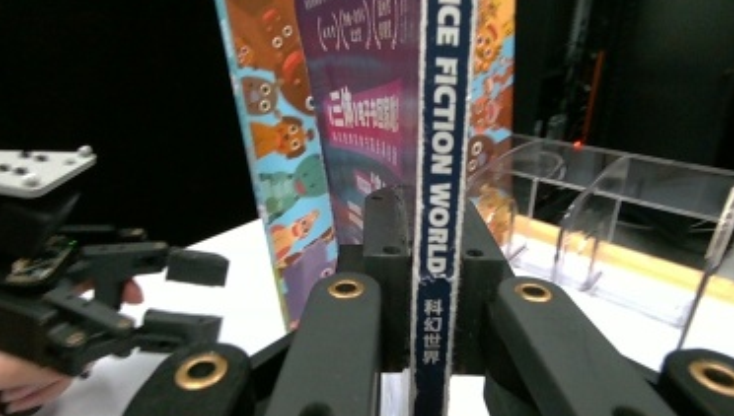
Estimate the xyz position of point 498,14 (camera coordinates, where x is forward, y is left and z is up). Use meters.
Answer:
(0.385, -0.119, 0.176)

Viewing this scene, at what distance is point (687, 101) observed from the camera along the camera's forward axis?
1406mm

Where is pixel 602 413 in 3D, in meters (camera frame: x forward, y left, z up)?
(0.048, -0.027, -0.024)

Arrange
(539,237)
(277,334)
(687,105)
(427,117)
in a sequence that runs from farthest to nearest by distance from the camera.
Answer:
(687,105) > (539,237) > (277,334) > (427,117)

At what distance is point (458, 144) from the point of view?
0.062m

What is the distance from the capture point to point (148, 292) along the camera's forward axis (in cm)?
41.9

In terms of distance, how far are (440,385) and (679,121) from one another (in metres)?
1.751

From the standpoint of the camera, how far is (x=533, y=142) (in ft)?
1.306

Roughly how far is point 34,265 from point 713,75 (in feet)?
5.704

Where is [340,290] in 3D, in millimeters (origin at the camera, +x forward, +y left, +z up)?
(73, 4, -14)

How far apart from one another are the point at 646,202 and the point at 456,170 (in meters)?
0.372

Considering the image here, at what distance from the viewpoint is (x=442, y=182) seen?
64 mm

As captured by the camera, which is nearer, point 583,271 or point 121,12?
point 583,271

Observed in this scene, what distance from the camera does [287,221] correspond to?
29.7cm

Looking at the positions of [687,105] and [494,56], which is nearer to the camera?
[494,56]

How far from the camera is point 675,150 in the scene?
56.86 inches

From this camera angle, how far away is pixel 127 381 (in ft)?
1.047

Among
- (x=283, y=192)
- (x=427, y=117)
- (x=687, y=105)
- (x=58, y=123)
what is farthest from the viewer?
(x=687, y=105)

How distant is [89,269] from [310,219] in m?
0.135

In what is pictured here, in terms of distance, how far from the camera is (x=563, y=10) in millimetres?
1707

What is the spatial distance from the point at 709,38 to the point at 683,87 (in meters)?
0.160

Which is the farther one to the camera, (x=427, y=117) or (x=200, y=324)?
(x=200, y=324)

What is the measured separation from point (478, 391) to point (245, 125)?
9.31 inches
